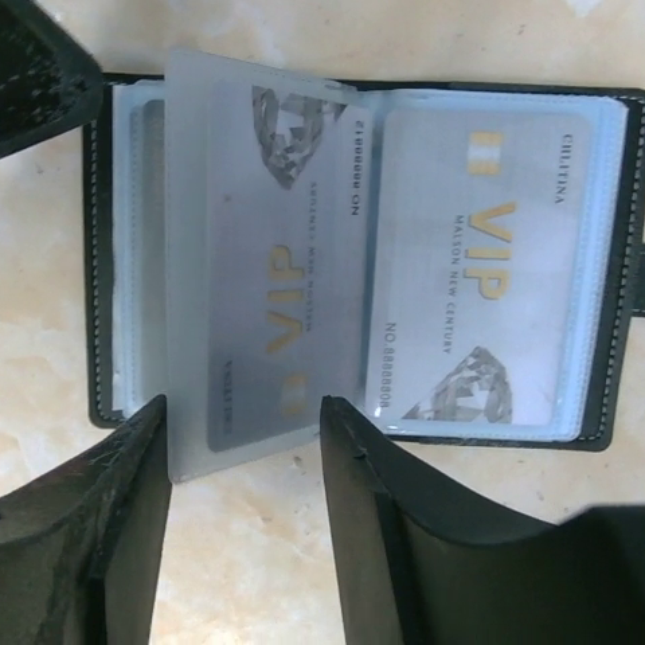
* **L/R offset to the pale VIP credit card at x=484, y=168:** Right 6.3 centimeters.
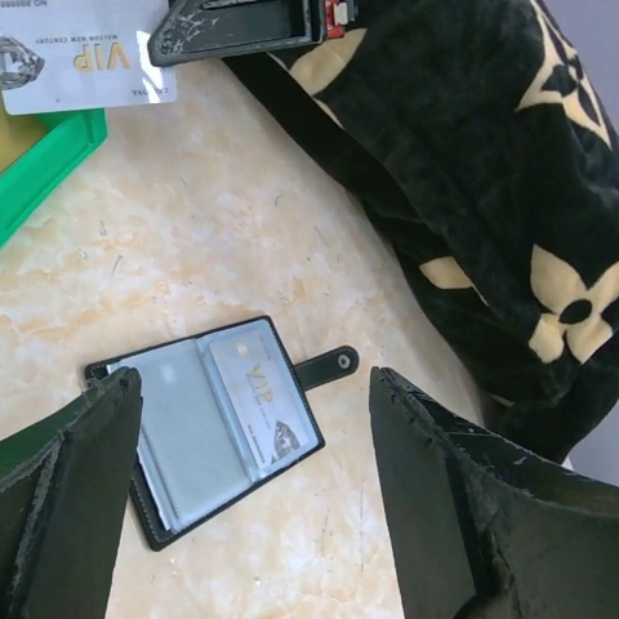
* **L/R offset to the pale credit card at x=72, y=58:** Left 8.9 centimeters.
